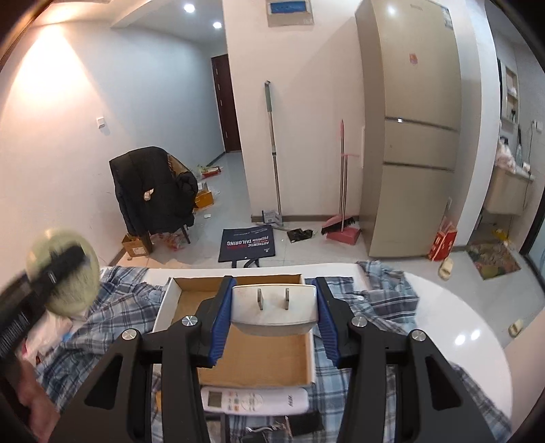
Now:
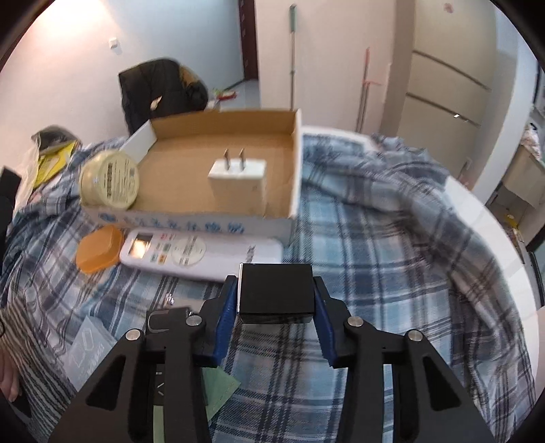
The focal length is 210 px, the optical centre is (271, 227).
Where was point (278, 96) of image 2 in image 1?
[263, 180]
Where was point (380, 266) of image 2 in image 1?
hidden
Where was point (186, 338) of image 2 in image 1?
on the gripper
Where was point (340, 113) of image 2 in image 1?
[323, 187]
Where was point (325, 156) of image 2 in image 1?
hidden
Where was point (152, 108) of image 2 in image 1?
[146, 199]
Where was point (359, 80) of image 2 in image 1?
[338, 155]
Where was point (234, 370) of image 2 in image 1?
out of view
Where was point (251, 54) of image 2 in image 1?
[230, 125]
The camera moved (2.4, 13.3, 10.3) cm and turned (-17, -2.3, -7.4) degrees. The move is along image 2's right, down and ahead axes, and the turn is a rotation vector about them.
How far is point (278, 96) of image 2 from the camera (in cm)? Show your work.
In image 1: (263, 180)
Lens distortion: too large to triangulate
Depth ≈ 135.8 cm
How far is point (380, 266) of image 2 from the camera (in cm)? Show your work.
In image 1: hidden, so can't triangulate
Depth ≈ 15.6 cm
